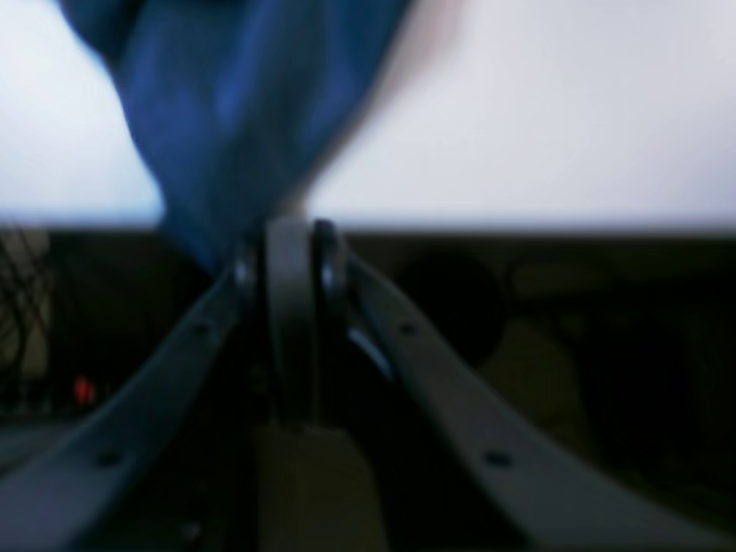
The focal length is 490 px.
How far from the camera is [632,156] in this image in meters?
0.208

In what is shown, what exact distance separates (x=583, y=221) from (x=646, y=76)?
66 millimetres

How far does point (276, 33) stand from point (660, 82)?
0.507 feet

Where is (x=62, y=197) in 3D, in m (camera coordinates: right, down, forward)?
(-0.113, -0.029, 0.168)

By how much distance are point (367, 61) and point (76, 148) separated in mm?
113

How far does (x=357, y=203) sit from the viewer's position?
0.186m

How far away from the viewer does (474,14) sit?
203 millimetres

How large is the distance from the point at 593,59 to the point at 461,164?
70 mm

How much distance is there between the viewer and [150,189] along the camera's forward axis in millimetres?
173

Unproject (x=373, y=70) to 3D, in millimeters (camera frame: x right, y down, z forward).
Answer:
(1, -78, 189)

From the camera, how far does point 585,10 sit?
211 mm

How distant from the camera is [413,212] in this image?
0.190m

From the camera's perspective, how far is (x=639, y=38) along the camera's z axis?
8.41 inches

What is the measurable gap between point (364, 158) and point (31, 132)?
4.93 inches

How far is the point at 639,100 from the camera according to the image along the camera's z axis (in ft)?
0.692

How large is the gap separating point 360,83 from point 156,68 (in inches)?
2.87

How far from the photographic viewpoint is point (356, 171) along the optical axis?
0.188 meters

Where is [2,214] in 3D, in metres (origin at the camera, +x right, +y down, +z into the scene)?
(-0.134, -0.023, 0.164)
